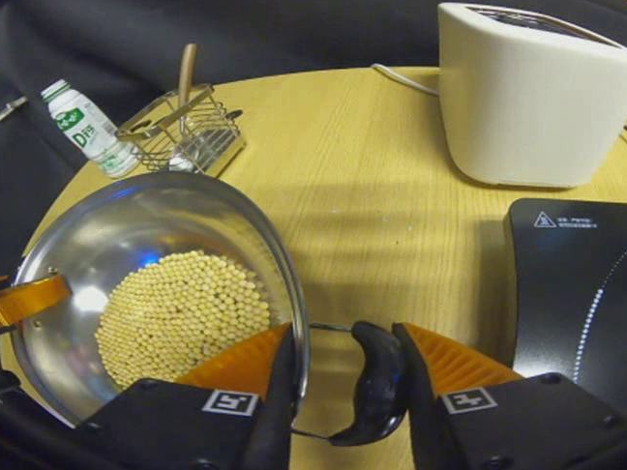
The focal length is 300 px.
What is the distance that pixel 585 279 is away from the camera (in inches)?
4.18

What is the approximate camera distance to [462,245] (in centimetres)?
19.1

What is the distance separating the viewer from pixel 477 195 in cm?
21.2

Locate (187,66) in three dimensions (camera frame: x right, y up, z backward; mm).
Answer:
(-142, 200, -234)

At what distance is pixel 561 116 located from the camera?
11.3cm

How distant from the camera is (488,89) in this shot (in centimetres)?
13.3

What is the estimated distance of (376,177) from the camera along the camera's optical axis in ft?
0.820

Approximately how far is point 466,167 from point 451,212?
4.5 centimetres

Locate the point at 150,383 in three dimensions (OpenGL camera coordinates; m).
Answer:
(-0.056, -0.055, -0.070)

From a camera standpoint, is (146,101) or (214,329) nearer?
(214,329)

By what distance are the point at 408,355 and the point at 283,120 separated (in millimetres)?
346

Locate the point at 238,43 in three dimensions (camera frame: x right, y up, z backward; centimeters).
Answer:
(-16.8, 43.6, -44.6)

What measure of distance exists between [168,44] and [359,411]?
2.626ft

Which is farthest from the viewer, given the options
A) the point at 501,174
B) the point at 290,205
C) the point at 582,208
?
the point at 290,205

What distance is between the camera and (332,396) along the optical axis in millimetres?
158

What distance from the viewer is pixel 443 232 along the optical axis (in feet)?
0.661

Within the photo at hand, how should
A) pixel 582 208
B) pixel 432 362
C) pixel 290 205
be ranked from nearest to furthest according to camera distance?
pixel 432 362
pixel 582 208
pixel 290 205

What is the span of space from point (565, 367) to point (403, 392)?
0.313 feet

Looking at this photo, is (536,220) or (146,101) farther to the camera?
(146,101)

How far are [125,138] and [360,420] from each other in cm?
34.4

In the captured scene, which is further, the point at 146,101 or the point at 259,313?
the point at 146,101

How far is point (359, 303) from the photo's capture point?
7.55 inches

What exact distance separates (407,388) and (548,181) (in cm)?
20.8
